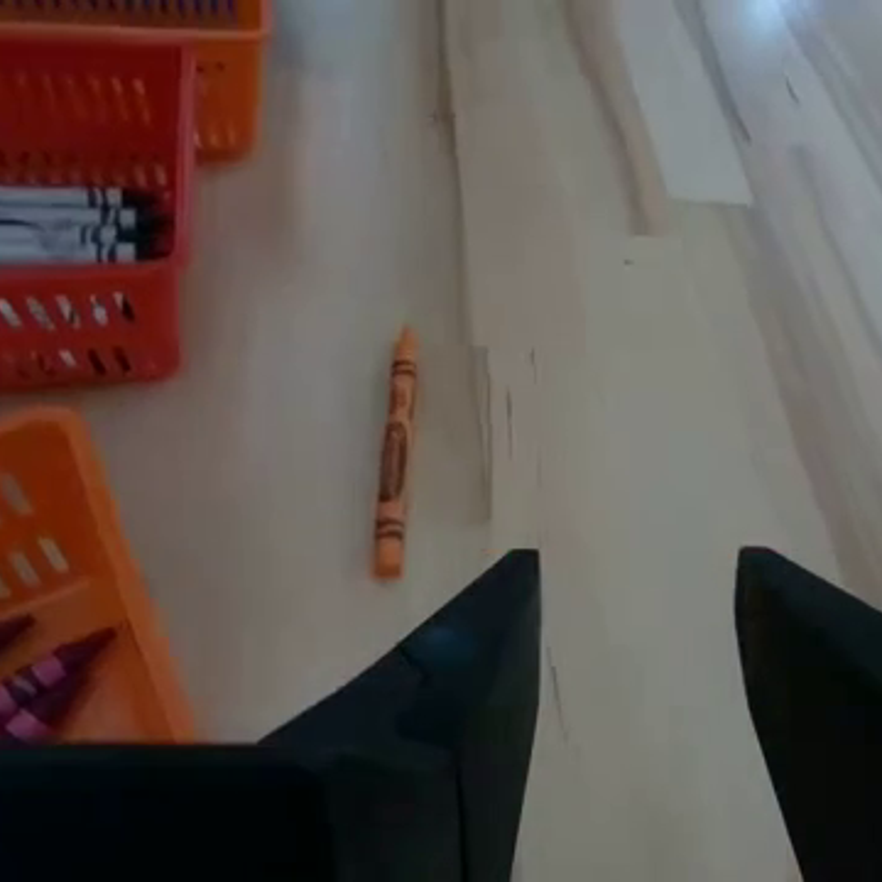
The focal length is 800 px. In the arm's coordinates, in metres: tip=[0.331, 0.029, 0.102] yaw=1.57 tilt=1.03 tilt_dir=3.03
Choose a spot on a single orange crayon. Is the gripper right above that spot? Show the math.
Single orange crayon: pixel (395, 454)
Where the gripper would land: (519, 796)
Gap right in the picture ≈ -0.043 m
Gap up in the picture ≈ 0.097 m
Picture right, in the arm's axes = (cos(yaw), sin(yaw)) = (cos(1.57), sin(1.57)) = (0.001, 1.000)
Picture up, in the arm's axes = (-sin(yaw), cos(yaw)) = (-1.000, 0.001)
Move = gap right · picture right + gap up · picture up = -0.043 · (0.001, 1.000) + 0.097 · (-1.000, 0.001) = (-0.097, -0.043) m
Target = tip + move = (0.331, 0.029) + (-0.097, -0.043) = (0.234, -0.014) m
Distance to move = √((-0.097)² + (-0.043)²) = 0.106 m
Lined up (within 0.02 m)? 0.106 ≥ 0.02, so no
